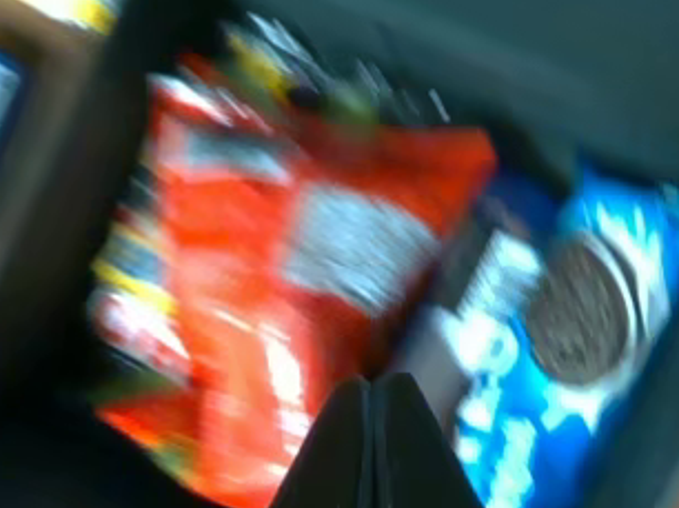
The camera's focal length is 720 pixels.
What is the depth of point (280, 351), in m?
0.206
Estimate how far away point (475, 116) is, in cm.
24.8
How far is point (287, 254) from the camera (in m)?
0.211
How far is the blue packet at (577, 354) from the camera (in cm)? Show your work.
True span ~ 3.9 cm
Endpoints: (512, 319), (631, 383)
Span in the image = sqrt((631 - 512)**2 + (383 - 319)**2) = 135 px
Depth = focal length * true span / span in the image = 720 * 3.9 / 135 = 20.8 cm
